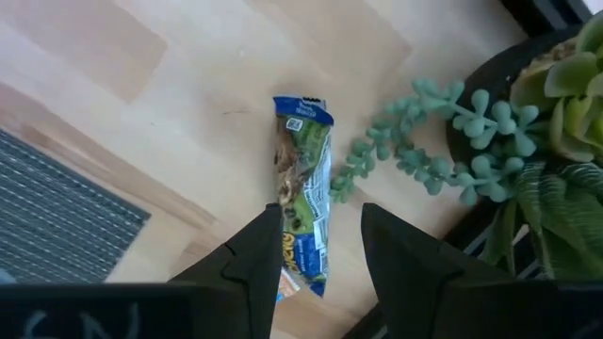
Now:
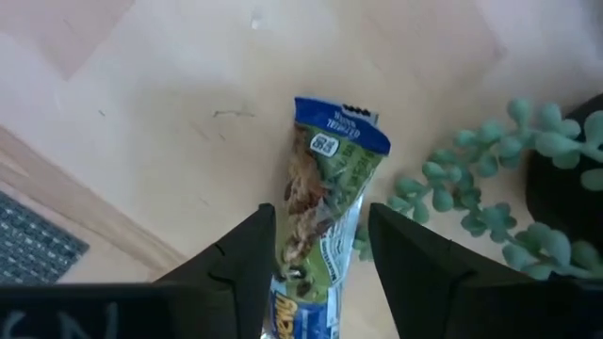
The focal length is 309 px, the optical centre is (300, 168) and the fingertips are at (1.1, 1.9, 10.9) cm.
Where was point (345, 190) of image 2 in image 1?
[311, 151]
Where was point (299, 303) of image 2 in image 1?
[295, 235]
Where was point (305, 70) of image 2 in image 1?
[277, 78]
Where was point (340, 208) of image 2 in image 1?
[311, 164]
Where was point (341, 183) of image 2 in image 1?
[307, 146]
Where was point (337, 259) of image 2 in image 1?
[319, 204]
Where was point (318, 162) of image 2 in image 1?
[292, 136]
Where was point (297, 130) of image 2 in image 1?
[277, 117]
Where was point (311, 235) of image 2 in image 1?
[295, 186]
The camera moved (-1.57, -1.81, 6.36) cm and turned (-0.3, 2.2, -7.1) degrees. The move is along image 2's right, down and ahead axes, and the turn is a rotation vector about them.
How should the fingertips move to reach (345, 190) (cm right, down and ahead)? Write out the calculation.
Same point in image 1: (311, 151)
Lens distortion: small
With the camera's turn undone = (311, 151) rotated by (0.3, -2.2, 7.1) degrees = (301, 150)
Parallax in x = 301 - 345 = -44 px
Pixels from centre = 301 - 300 = 1 px
Depth = (focal length * move right - pixels from centre * move ahead) / parallax = (309 * (-1.57) - 1 * 6.36) / (-44) = (-485.13 - 6.36) / (-44) = -491.49 / (-44) = 11.2 cm
Right of the camera = (x - centre x) * depth / focal length = (345 - 300) * 11.2 / 309 = 1.6 cm
Down from the camera = (y - centre y) * depth / focal length = (190 - 168) * 11.2 / 309 = 0.8 cm
From the fingertips = (right, down, depth) - fingertips = (1.6, 0.8, 11.2) - (1.1, 1.9, 10.9) = (0.5, -1.1, 0.3) cm
Is that point where the fingertips would close? maybe
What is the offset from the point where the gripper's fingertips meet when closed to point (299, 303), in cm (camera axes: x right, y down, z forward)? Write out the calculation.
Same point in image 1: (295, 235)
Lens distortion: small
With the camera's turn undone = (295, 235) rotated by (0.3, -2.2, 7.1) degrees = (275, 232)
Parallax in y = 232 - 303 = -71 px
Pixels from centre = 232 - 168 = 64 px
Depth = (focal length * move down - pixels from centre * move ahead) / parallax = (309 * (-1.81) - 64 * 6.36) / (-71) = (-559.29 - 407.04) / (-71) = -966.33 / (-71) = 13.6 cm
Right of the camera = (x - centre x) * depth / focal length = (299 - 300) * 13.6 / 309 = 0.0 cm
Down from the camera = (y - centre y) * depth / focal length = (303 - 168) * 13.6 / 309 = 5.9 cm
From the fingertips = (right, down, depth) - fingertips = (0.0, 5.9, 13.6) - (1.1, 1.9, 10.9) = (-1.1, 4.0, 2.7) cm
Is that point where the fingertips would close? no
